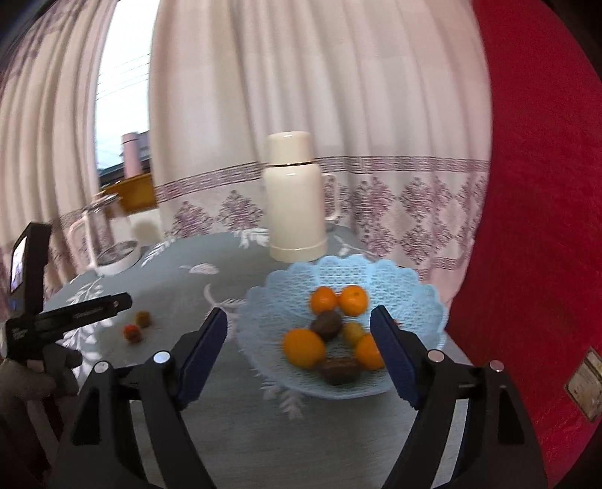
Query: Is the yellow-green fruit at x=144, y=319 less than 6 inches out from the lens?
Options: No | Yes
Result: No
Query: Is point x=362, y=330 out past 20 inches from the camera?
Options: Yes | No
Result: No
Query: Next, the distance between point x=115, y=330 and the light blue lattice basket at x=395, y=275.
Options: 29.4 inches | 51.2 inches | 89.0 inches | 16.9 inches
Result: 16.9 inches
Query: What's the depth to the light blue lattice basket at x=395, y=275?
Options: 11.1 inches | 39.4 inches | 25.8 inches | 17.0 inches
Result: 11.1 inches
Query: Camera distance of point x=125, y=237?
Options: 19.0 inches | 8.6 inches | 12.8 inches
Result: 19.0 inches
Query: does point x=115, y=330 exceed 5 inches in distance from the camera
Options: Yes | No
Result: Yes
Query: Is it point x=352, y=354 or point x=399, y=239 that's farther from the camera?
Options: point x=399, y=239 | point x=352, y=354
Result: point x=399, y=239
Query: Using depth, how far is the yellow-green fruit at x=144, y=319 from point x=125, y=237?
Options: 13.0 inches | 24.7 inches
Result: 13.0 inches
